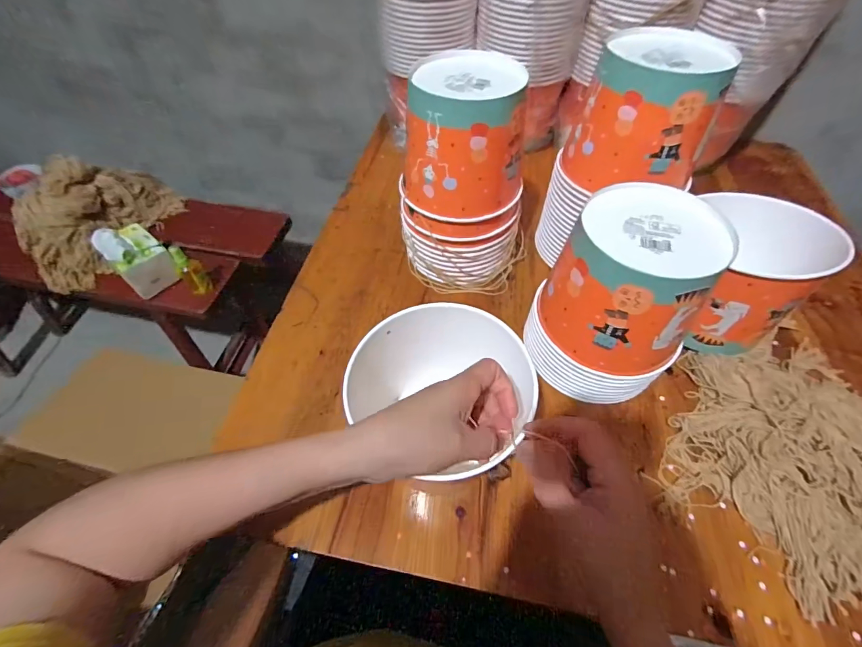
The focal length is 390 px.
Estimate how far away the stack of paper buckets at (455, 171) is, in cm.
51.6
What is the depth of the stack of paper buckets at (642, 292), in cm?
42.4
